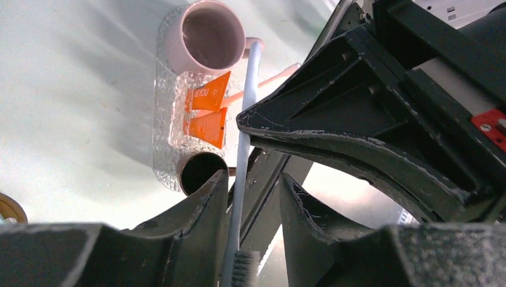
Approach-axis distance from fingertips to the white toothbrush, please.
47 mm
Is the glossy pink mug seen at [206, 36] inside 200 mm of the manipulator's finger tips?
nope
How much do the fingers need to go left or right to get in line with the dark mug seen at [200, 173]?
left by 82 mm
Compute the depth of the dark mug seen at [200, 173] in camera coordinates.
397 mm
